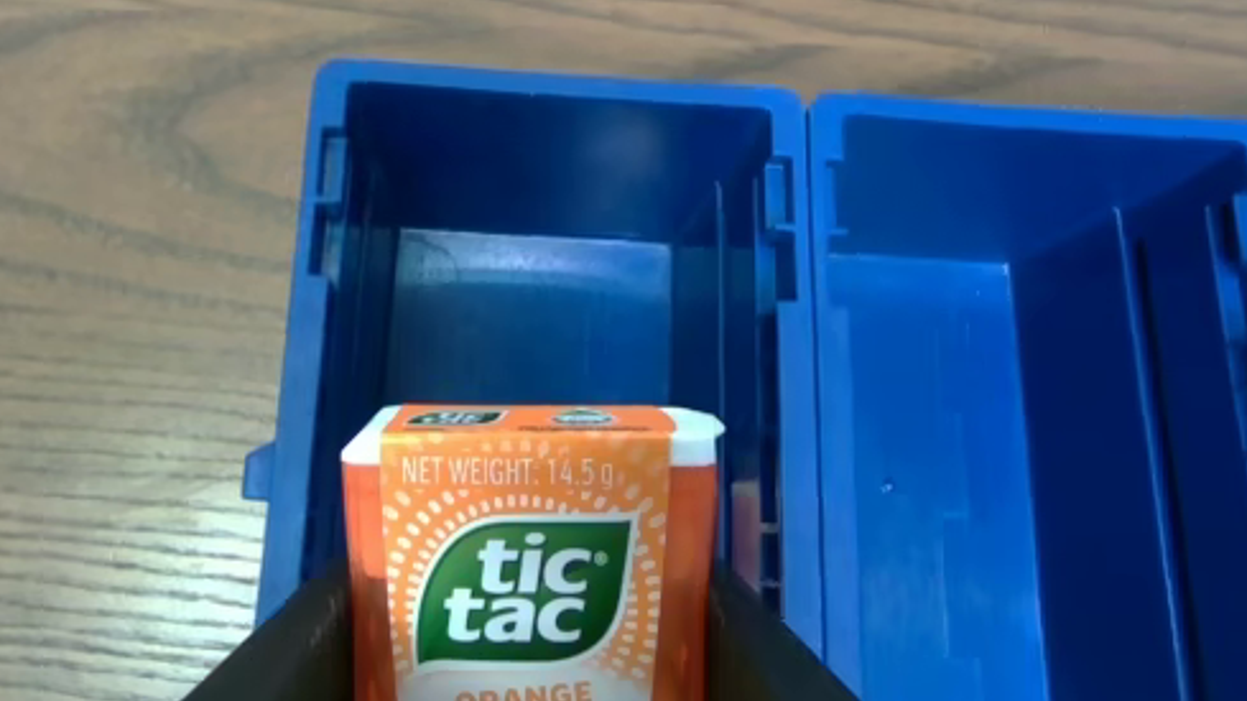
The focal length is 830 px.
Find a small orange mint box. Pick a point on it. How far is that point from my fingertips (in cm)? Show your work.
Where the fingertips would meet: pixel (514, 611), depth ≈ 9.6 cm
Small orange mint box: pixel (534, 508), depth ≈ 7.9 cm
Ahead = object depth - fingertip depth = 7.9 - 9.6 = -1.7 cm
Right of the fingertips ≈ 0.2 cm
Down from the fingertips ≈ -1.6 cm
Total distance = √(ahead² + right² + down²) = √((-1.7)² + 0.2² + (-1.6)²) = 2.3 cm
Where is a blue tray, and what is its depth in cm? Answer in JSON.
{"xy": [965, 294], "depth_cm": 23.9}
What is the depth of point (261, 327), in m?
0.23
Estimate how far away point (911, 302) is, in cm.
23.8
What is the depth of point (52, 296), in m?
0.23
